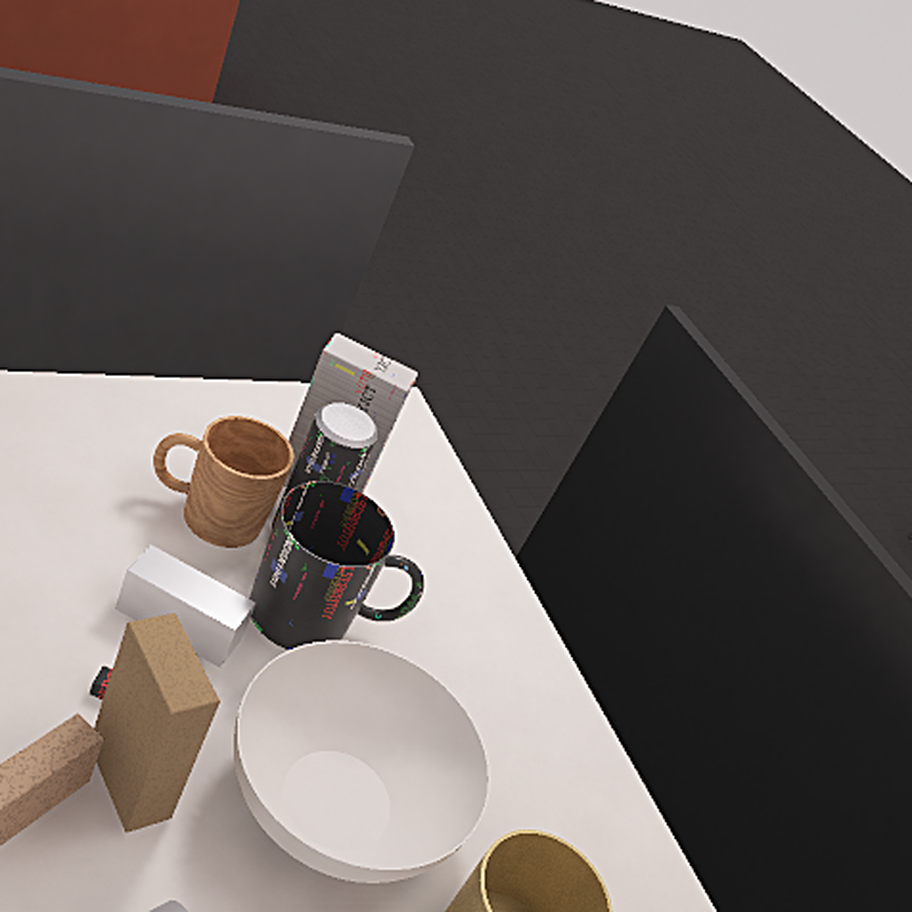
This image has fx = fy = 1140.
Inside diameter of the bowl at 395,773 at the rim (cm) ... 18 cm
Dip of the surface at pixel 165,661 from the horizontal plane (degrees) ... 0°
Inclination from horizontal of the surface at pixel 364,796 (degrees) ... 0°
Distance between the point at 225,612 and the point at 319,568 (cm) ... 8 cm
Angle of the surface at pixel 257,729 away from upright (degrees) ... 42°
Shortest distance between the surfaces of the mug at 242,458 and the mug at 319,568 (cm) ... 3 cm
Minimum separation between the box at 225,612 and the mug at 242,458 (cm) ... 7 cm
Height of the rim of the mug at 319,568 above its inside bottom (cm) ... 10 cm
